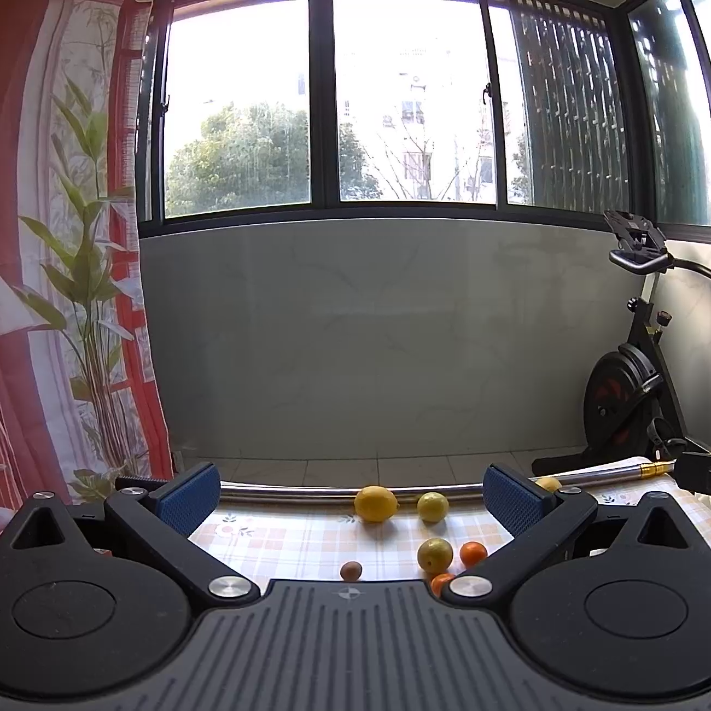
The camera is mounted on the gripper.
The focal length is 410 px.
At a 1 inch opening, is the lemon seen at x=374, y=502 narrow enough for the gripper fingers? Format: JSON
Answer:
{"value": false}
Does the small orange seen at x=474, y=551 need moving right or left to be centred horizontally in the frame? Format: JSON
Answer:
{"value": "left"}
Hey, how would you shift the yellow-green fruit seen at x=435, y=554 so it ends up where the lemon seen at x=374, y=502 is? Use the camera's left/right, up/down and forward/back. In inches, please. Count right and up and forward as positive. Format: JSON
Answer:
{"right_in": -2.8, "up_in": 1.5, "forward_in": 4.2}
